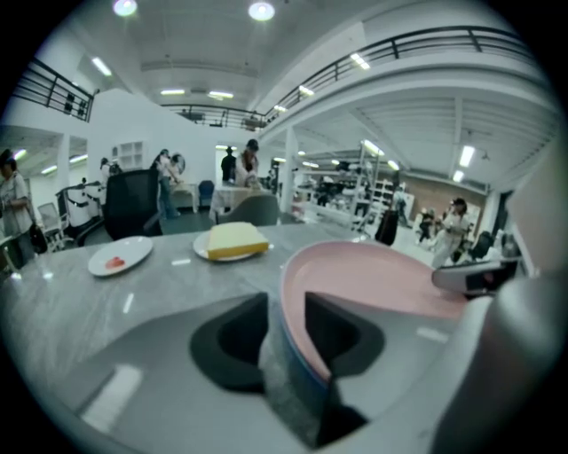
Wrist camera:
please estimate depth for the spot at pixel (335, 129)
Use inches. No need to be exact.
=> 122
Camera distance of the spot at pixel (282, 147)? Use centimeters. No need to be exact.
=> 537
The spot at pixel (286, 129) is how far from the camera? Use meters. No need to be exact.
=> 3.18
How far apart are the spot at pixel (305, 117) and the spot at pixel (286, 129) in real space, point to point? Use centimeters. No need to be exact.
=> 94
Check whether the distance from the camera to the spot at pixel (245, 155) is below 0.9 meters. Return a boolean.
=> false
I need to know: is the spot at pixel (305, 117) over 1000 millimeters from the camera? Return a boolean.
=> true
